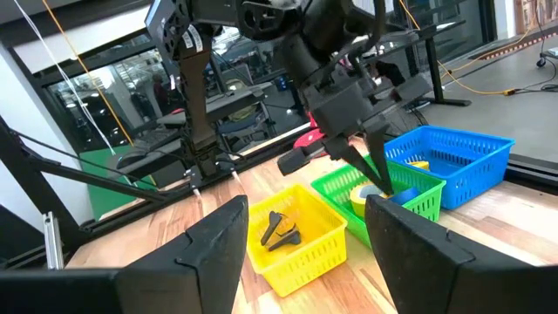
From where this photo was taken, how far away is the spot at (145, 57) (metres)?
3.341
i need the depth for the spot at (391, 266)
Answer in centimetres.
8.6
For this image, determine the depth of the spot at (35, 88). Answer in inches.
123.0
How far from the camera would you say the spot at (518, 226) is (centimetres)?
29.6
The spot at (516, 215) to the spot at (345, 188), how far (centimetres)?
21.4
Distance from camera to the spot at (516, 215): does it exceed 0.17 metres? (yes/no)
Yes
